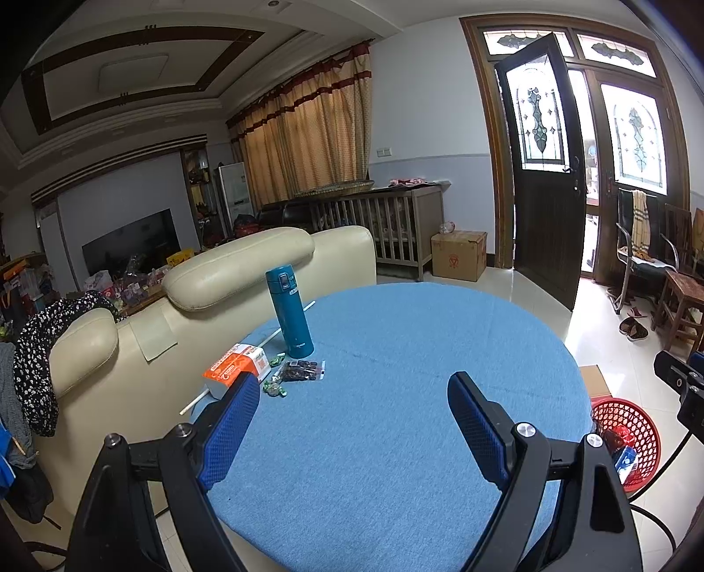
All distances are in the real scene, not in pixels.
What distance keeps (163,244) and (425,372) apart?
4342mm

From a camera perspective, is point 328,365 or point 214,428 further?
point 328,365

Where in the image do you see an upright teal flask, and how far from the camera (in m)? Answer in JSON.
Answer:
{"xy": [291, 317], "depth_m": 0.557}

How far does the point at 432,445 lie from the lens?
36.3 centimetres

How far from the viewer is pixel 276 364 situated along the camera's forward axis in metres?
0.598

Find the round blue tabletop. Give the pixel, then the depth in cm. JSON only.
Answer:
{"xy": [396, 396], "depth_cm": 47.6}

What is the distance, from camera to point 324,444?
0.396 meters

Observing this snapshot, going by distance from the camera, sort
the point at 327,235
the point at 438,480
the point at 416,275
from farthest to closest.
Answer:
the point at 416,275, the point at 327,235, the point at 438,480

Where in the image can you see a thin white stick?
(275, 337)

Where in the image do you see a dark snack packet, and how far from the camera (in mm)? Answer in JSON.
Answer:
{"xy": [302, 371], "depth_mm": 558}

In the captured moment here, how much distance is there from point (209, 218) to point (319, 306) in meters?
4.283

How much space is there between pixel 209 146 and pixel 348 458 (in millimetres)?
5187

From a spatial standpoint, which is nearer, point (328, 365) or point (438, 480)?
point (438, 480)

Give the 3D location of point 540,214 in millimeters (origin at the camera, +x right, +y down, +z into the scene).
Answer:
(1587, -744, 1780)

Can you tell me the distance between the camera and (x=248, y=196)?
428.6cm

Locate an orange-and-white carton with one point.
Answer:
[238, 368]

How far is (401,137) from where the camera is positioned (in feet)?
8.177

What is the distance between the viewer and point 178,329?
60.2 centimetres

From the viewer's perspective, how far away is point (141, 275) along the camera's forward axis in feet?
7.969

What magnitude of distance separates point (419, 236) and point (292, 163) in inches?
93.19

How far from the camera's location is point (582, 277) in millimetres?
1976

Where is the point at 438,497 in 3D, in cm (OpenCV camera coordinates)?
(11.6, 26.1, 28.0)
